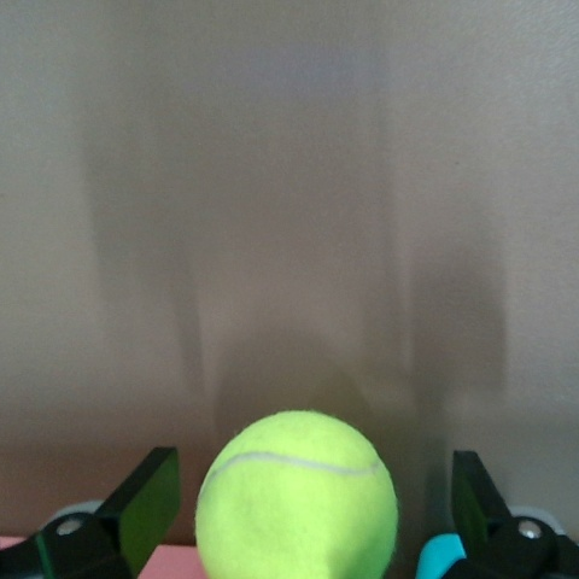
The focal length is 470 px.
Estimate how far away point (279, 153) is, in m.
0.166
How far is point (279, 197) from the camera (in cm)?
16.8
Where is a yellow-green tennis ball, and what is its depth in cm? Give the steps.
Location: (297, 503)
Opposite edges: (199, 495), (395, 495)
Size in the image = 395 - 199 = 196 px
Physical size ≈ 5.9 cm
Distance = focal length · physical size / size in the image = 470 · 5.9 / 196 = 14.1 cm
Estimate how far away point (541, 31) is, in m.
0.146
